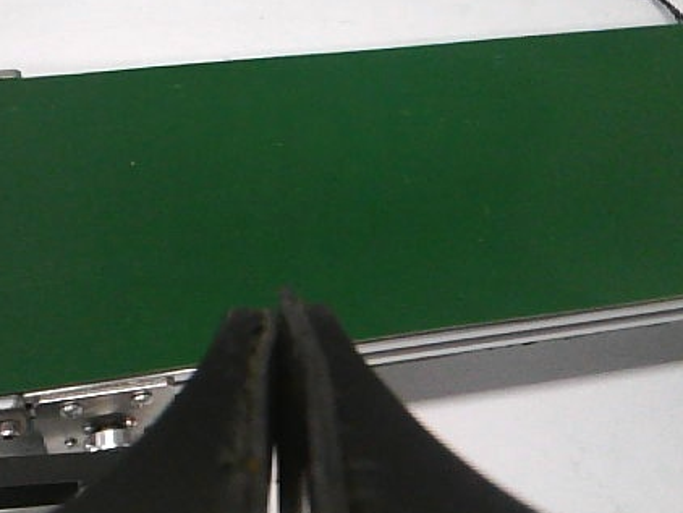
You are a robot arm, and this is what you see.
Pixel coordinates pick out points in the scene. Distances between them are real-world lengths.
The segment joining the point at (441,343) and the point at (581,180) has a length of 10 centimeters.
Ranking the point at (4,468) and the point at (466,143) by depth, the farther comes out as the point at (466,143).
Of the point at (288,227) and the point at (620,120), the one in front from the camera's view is the point at (288,227).
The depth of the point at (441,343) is 32 centimeters.
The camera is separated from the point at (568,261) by 33 centimeters.
